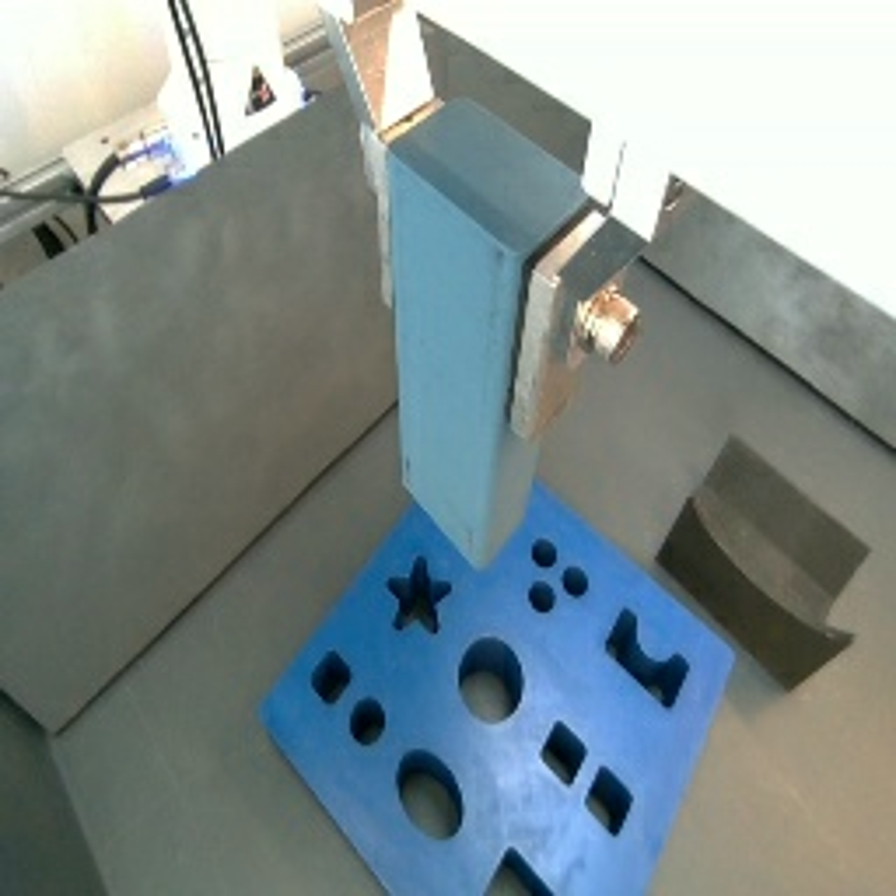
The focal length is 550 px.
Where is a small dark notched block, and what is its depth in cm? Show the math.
Pixel: (764, 554)
Endpoints: (714, 615), (821, 508)
Span in the image = √((821 - 714)² + (615 - 508)²) = 151 px
Physical span ≈ 11.2 cm
Distance = focal length · physical span / span in the image = 550 · 11.2 / 151 = 40.8 cm
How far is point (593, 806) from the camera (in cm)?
36.4
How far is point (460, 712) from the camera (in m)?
0.349
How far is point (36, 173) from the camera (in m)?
0.679
